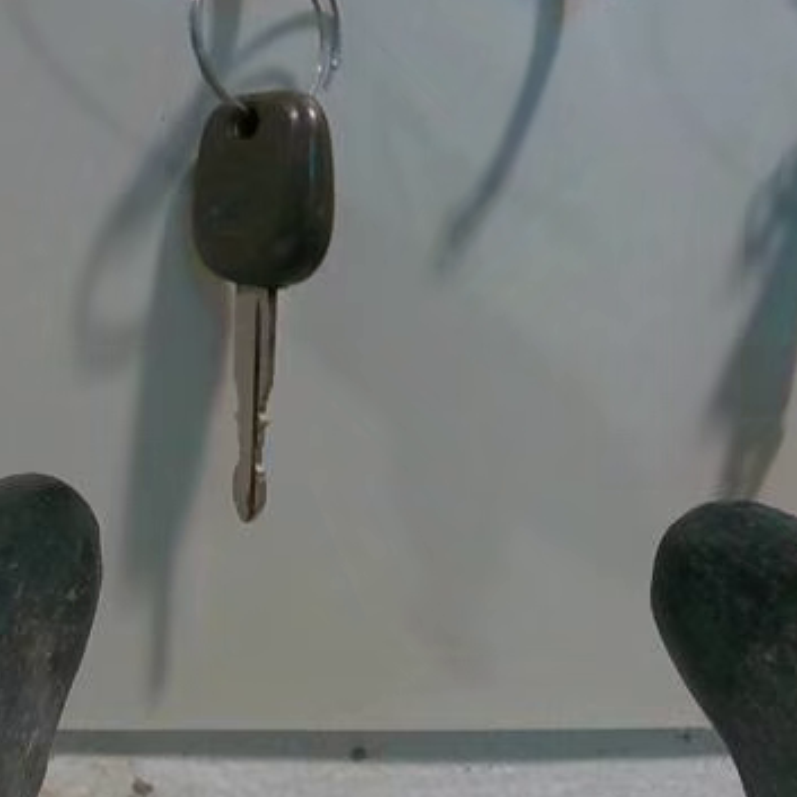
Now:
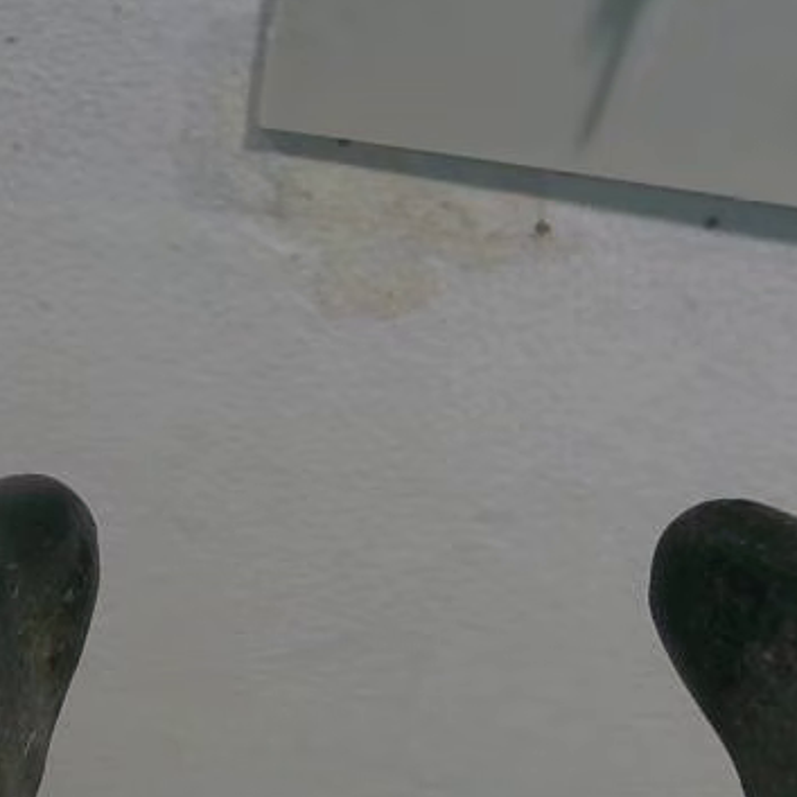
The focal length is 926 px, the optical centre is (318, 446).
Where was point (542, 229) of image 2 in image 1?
[143, 789]
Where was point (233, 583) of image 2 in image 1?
out of view
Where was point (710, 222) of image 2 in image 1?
[356, 753]
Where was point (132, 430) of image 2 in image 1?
out of view
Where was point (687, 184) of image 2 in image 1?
[306, 721]
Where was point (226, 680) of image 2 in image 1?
out of view
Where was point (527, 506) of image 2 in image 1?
out of view
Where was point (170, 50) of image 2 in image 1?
out of view
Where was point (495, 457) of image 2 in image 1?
out of view
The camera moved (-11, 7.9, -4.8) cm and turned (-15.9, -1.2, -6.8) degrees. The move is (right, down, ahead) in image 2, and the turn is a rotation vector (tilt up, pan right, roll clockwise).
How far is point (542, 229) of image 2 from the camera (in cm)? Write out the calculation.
Match in image 1: (143, 789)
Lens distortion: small
With the camera's turn undone = (143, 789) rotated by (15.9, 1.2, 6.8) degrees = (150, 497)
Disparity in x = 150 - 542 = -392 px
Pixels from centre = 150 - 318 = -168 px
Depth = (focal length × move right - pixels from centre × move ahead) / disparity = (926 × (-11) - (-168) × (-4.8)) / (-392) = (-10186 - 806.4) / (-392) = -10992.4 / (-392) = 28.0 cm
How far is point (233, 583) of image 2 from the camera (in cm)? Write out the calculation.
Match in image 1: out of view, so can't triangulate
Estimated depth ≈ 36.2 cm
